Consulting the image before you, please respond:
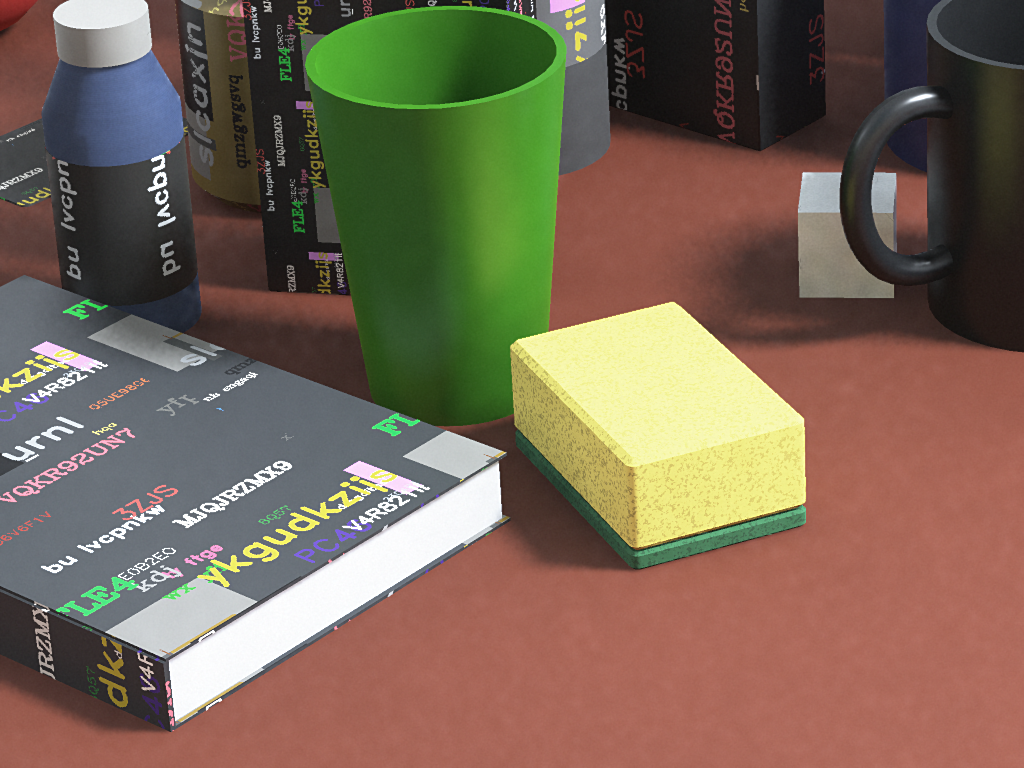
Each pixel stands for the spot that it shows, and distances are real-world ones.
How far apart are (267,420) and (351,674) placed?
0.11m

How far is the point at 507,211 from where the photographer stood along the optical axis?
116.5 cm

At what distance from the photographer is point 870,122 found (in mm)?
1196

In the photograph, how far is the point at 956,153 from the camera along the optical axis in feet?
3.96

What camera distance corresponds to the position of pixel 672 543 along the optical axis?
1.12 meters

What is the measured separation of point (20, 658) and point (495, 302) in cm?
19.0

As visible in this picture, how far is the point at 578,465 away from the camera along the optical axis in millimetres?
1139

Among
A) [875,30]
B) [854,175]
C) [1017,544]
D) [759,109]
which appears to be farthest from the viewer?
[875,30]

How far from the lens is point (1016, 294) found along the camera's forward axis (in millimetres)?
1216

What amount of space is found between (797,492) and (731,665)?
0.254ft

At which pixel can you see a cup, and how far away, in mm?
(443,197), 1155 mm

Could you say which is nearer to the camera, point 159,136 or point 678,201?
point 159,136

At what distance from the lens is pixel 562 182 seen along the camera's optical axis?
1355 mm

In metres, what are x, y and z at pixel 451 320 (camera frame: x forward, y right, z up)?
(1.180, -0.018, 0.019)

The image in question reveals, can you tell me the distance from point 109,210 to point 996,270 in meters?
0.28

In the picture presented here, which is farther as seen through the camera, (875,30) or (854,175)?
(875,30)

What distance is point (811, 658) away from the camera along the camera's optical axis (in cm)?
107.1

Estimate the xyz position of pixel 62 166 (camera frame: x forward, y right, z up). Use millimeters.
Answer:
(1237, -143, 69)

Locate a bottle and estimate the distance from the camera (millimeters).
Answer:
(119,167), 1231 millimeters
